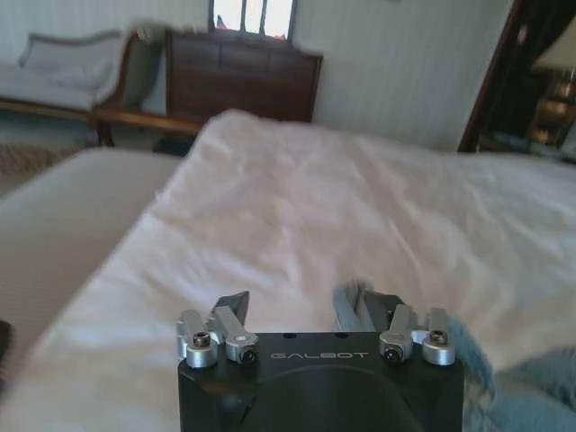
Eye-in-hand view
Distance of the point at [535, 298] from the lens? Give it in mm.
558 mm
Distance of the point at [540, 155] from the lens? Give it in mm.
1959 mm
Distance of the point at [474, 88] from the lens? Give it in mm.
3298 mm
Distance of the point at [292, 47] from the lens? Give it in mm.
2763 mm
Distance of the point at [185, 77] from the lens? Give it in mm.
2683 mm
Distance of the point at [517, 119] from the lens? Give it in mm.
3209 mm
